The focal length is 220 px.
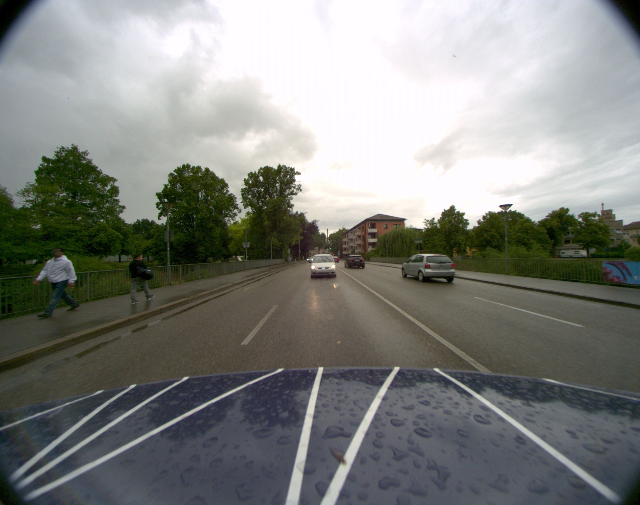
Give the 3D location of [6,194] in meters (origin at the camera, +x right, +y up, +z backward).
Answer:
(-54.38, 10.46, -38.87)

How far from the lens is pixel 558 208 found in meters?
57.9

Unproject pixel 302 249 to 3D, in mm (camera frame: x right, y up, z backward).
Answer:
(-6033, 1948, -73568)

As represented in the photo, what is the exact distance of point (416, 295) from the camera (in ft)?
27.4

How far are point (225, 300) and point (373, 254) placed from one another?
4480cm

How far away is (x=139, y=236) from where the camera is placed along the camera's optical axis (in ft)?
257

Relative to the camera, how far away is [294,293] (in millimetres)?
9408

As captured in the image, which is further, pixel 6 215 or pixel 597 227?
pixel 597 227

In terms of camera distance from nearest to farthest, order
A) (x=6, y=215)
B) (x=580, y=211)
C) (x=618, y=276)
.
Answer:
(x=618, y=276) < (x=6, y=215) < (x=580, y=211)

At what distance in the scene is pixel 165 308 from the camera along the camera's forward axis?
695 cm

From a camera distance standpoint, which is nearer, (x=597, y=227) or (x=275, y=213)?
(x=275, y=213)

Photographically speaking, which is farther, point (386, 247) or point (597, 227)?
point (597, 227)

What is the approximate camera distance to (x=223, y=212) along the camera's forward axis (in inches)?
1821

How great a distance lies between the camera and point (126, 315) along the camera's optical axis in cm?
636

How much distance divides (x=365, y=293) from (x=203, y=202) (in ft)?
142

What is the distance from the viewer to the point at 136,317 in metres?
6.01

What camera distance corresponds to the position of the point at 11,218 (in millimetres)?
37897

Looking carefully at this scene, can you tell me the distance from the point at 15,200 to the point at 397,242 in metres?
71.7

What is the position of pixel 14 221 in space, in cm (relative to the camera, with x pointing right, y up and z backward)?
(-4903, 530, -3597)

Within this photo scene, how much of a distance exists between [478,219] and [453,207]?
9.82m

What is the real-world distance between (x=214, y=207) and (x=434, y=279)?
50.8 metres

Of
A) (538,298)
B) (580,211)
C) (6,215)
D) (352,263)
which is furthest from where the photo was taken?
(580,211)

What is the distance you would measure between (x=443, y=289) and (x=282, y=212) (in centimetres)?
3881
